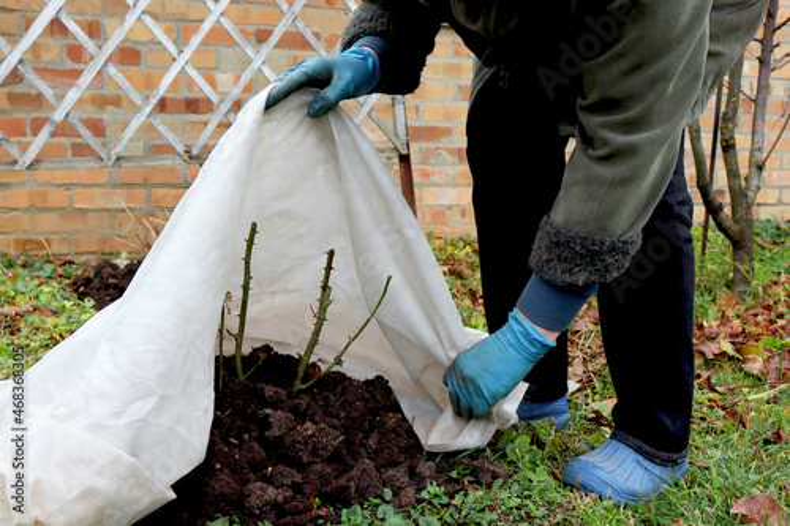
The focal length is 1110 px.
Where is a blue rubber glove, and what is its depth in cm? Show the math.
Pixel: (329, 79)
Opposite edges: (269, 95), (379, 67)
Size in pixels = √((379 − 269)² + (95 − 67)²) = 114 px
Real size ≈ 21.6 cm
Distance = focal length × real size ÷ size in pixels = 1110 × 21.6 ÷ 114 = 210.3 cm
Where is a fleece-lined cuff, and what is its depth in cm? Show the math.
Pixel: (579, 256)
Opposite edges: (533, 253), (632, 256)
Size in pixels = √((632 − 533)² + (256 − 253)²) = 99 px
Real size ≈ 17.1 cm
Distance = focal length × real size ÷ size in pixels = 1110 × 17.1 ÷ 99 = 191.7 cm
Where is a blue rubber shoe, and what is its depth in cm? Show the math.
Pixel: (620, 474)
Opposite edges: (563, 469), (681, 477)
Size in pixels = √((681 − 563)² + (477 − 469)²) = 118 px
Real size ≈ 22.3 cm
Distance = focal length × real size ÷ size in pixels = 1110 × 22.3 ÷ 118 = 209.8 cm
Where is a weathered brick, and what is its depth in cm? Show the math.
Pixel: (68, 127)
Opposite edges: (30, 125), (105, 128)
Size in pixels = √((105 − 30)² + (128 − 125)²) = 75 px
Real size ≈ 24.3 cm
Distance = focal length × real size ÷ size in pixels = 1110 × 24.3 ÷ 75 = 359.6 cm
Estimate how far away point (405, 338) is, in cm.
215.8
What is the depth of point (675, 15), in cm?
176.0
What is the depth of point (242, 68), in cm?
369.9
